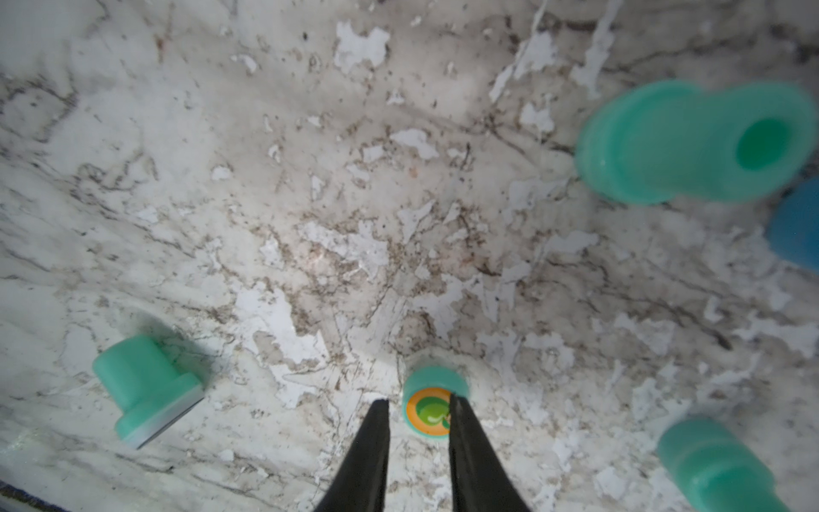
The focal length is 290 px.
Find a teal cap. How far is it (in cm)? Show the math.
Position in the image: (155, 393)
Edge pixels: (111, 347), (171, 423)
Apparent size = sqrt((171 - 111)^2 + (423 - 347)^2) = 97 px
True size: about 3.5 cm
Distance from the camera = focal length * true size / apparent size = 290 * 3.5 / 97 = 10.5 cm
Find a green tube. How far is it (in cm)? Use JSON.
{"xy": [675, 139], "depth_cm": 5.5}
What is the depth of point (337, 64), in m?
0.081
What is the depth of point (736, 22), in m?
0.070
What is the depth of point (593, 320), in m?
0.098
